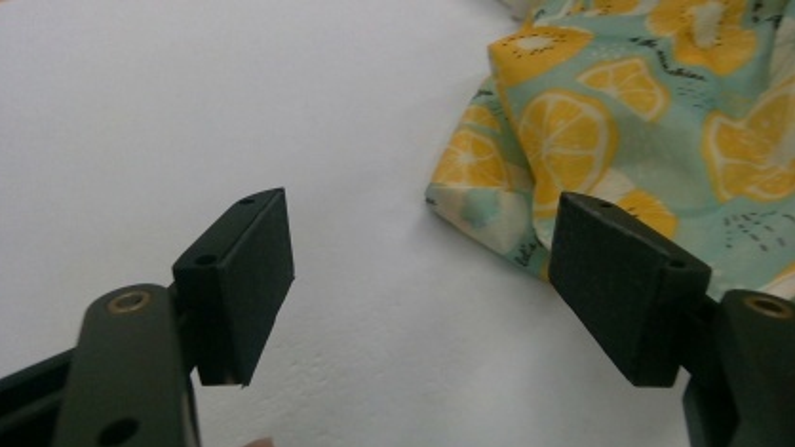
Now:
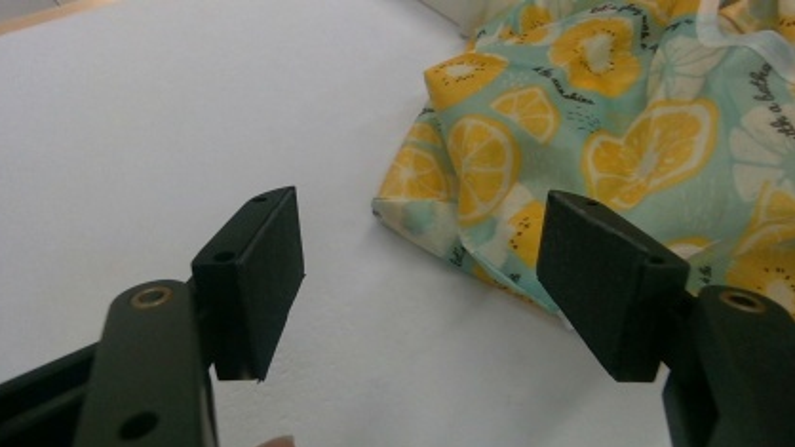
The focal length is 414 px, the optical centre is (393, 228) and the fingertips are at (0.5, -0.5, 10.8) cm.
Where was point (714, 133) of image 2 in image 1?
out of view
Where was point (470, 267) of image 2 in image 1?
[538, 267]
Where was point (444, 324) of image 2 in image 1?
[506, 332]
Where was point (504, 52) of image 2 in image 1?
[585, 24]
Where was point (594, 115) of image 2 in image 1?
[708, 92]
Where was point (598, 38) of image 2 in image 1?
[709, 6]
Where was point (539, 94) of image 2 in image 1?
[640, 66]
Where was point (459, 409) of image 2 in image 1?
[528, 432]
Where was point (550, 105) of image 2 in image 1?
[654, 80]
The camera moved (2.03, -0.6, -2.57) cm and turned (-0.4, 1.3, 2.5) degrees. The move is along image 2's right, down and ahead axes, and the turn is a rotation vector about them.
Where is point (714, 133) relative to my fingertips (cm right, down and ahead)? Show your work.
Match in image 1: out of view, so can't triangulate
Depth ≈ 15.8 cm
Right of the camera ≈ 12.4 cm
Down from the camera ≈ -3.7 cm
From the fingertips = (right, down, depth) - fingertips = (12.4, -3.7, 15.8) - (0.5, -0.5, 10.8) = (11.9, -3.2, 5.0) cm
Between the fingers? no
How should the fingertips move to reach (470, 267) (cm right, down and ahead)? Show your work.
Match in image 1: (538, 267)
Lens distortion: small
Without the rotation = (538, 267) rotated by (0.4, -1.3, -2.5) degrees = (529, 258)
Shift in x = 529 - 470 = 59 px
Pixels from centre = 529 - 393 = 136 px
Depth = (focal length * move right - pixels from centre * move ahead) / shift = (414 * 2.03 - 136 * (-2.57)) / 59 = (840.42 - (-349.52)) / 59 = 1189.94 / 59 = 20.2 cm
Right of the camera = (x - centre x) * depth / focal length = (470 - 393) * 20.2 / 414 = 3.8 cm
Down from the camera = (y - centre y) * depth / focal length = (267 - 228) * 20.2 / 414 = 1.9 cm
From the fingertips = (right, down, depth) - fingertips = (3.8, 1.9, 20.2) - (0.5, -0.5, 10.8) = (3.3, 2.4, 9.4) cm
Between the fingers? no
